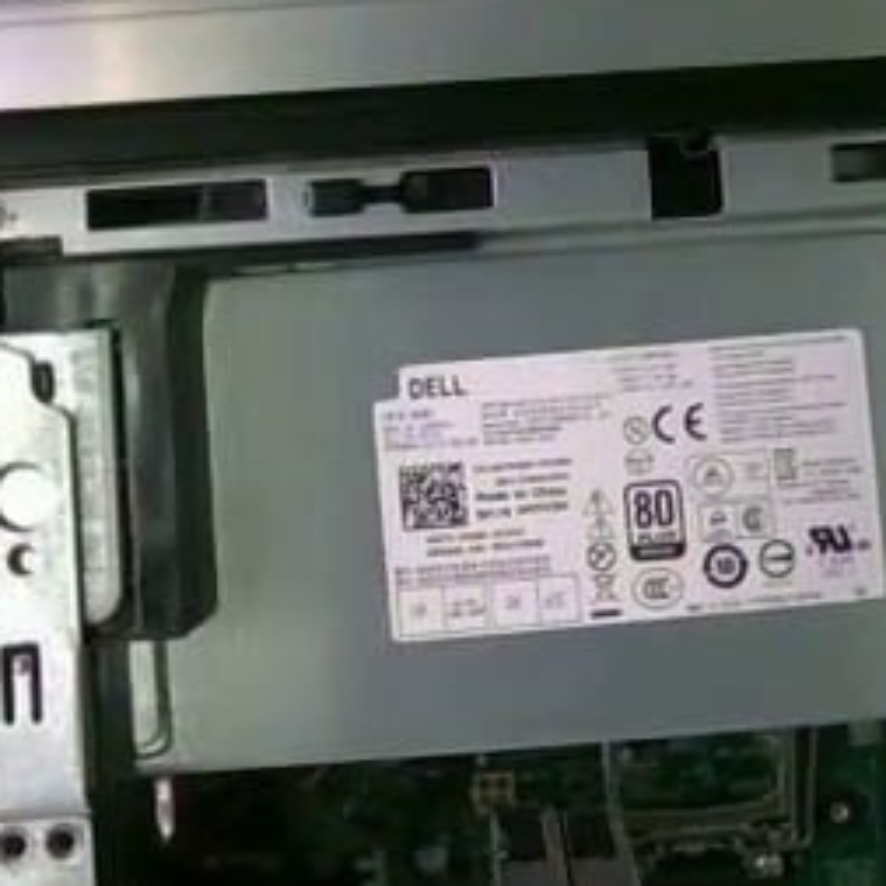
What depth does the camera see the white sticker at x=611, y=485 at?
8.5 inches
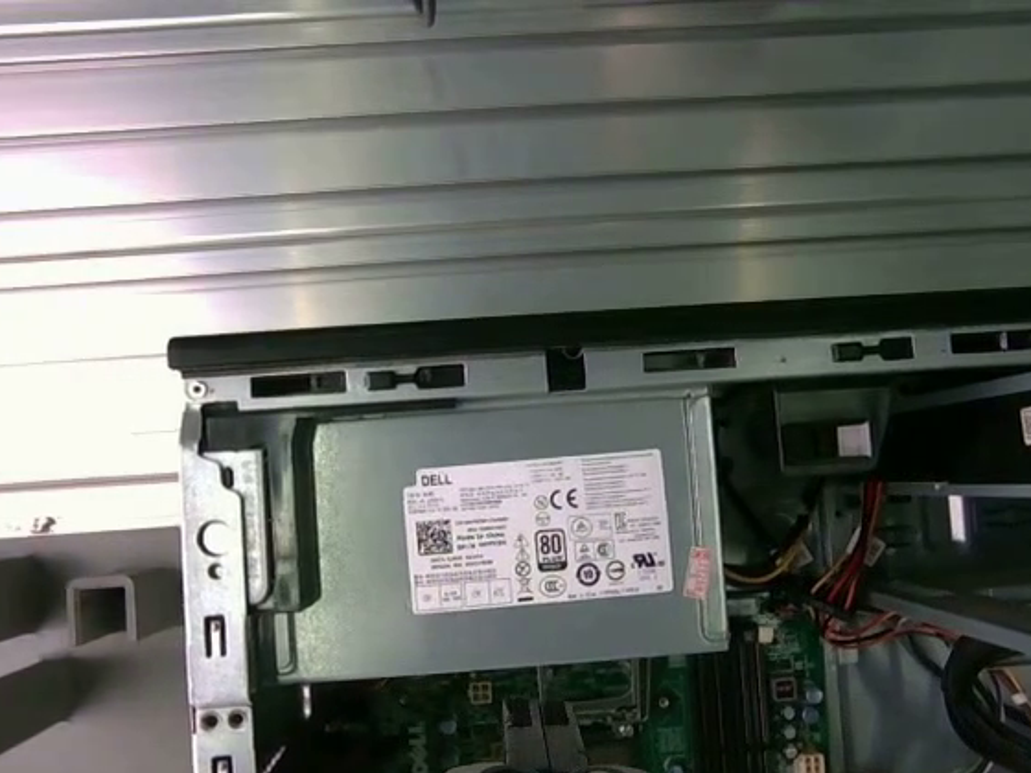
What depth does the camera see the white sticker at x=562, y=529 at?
8.5 inches
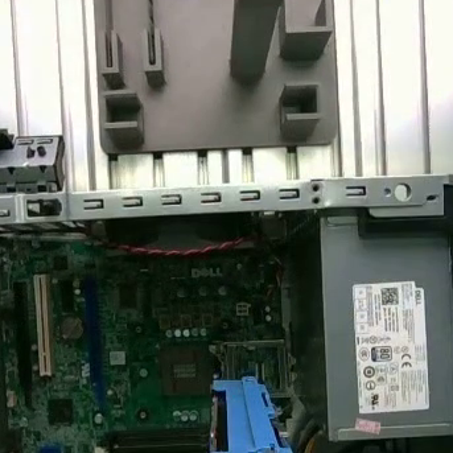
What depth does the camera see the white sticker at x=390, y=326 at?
12.2 inches
